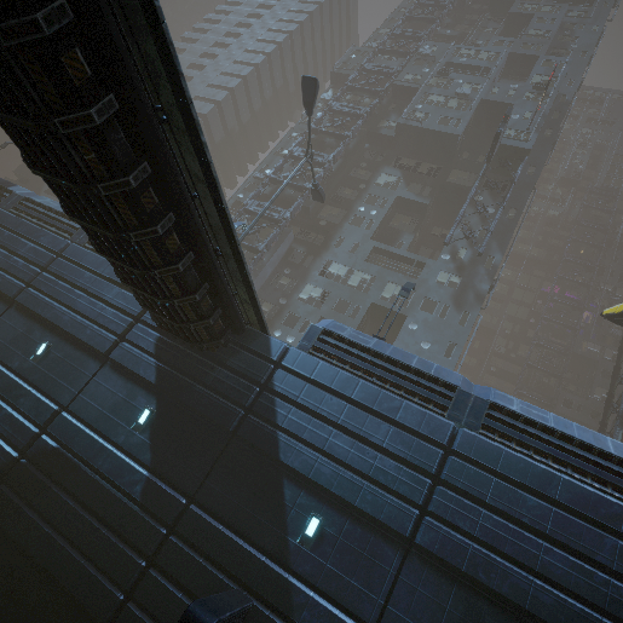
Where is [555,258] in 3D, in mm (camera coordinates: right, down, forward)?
(37441, -7977, 63500)

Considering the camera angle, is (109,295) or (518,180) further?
(518,180)

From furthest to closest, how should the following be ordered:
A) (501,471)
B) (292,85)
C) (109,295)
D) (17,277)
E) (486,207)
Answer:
(292,85), (486,207), (17,277), (109,295), (501,471)

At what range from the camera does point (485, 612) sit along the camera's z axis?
31.1ft

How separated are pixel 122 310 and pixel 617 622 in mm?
17600

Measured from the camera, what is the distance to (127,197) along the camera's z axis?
8075 millimetres

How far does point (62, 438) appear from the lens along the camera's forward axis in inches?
487

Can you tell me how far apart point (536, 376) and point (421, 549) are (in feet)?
164

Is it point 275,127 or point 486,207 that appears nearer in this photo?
point 486,207

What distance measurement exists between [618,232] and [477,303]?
50495 millimetres

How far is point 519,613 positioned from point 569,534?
236 cm

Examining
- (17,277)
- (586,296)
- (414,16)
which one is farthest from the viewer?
(586,296)

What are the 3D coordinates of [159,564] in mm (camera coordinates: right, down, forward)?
(-4298, 7116, 10193)

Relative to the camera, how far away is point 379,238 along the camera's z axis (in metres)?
37.1

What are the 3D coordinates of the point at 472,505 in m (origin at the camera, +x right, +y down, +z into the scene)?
(4.35, 5.31, 10.64)

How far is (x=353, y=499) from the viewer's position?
1086cm

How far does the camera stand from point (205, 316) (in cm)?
1206

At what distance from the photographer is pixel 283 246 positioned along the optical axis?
3419 cm

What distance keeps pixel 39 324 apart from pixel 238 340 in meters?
8.80

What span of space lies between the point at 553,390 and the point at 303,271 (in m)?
39.1

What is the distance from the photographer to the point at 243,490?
11.3 meters

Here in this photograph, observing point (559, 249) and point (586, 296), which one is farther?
point (559, 249)

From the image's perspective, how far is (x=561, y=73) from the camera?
134ft
